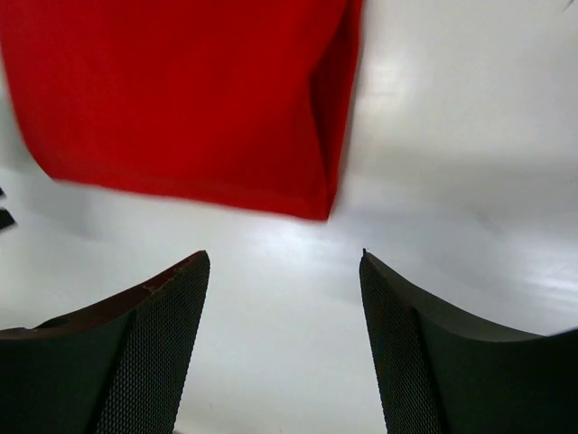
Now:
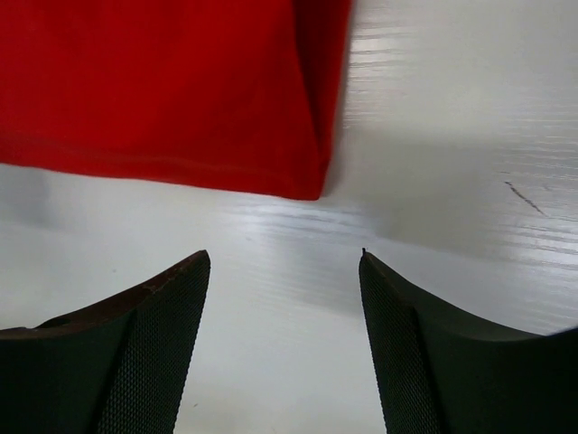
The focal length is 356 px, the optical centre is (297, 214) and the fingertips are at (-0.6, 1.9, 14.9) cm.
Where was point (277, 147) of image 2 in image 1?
[294, 180]
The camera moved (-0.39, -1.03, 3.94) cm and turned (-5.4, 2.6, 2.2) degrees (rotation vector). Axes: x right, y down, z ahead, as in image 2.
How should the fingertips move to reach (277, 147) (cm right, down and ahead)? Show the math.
Same point in image 1: (294, 180)
Lens distortion: small
Corrected for the turn = (294, 180) rotated by (5.4, -2.6, -2.2) degrees = (276, 146)
Disparity in x = 276 - 277 = -1 px, too small to triangulate
Depth ~ 15.1 cm
Right of the camera = (x - centre x) * depth / focal length = (277 - 297) * 15.1 / 356 = -0.8 cm
Down from the camera = (y - centre y) * depth / focal length = (147 - 214) * 15.1 / 356 = -2.8 cm
From the fingertips = (right, down, depth) - fingertips = (-0.8, -2.8, 15.1) - (-0.6, 1.9, 14.9) = (-0.2, -4.7, 0.2) cm
Between the fingers? no
